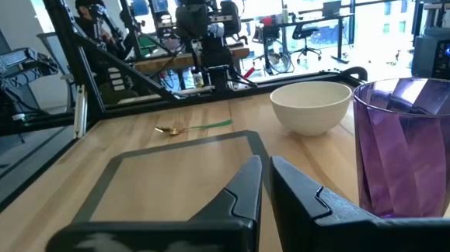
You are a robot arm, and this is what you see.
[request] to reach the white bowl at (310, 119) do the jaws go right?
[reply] yes
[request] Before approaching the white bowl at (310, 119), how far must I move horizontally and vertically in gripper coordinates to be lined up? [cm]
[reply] right: 10.1 centimeters, down: 8.7 centimeters
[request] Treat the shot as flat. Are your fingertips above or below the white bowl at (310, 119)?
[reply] below
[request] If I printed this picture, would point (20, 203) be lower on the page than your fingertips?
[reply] yes
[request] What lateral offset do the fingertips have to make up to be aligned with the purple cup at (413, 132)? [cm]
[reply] right: 10.1 centimeters
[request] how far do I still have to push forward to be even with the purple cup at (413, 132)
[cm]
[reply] 5.9 centimeters
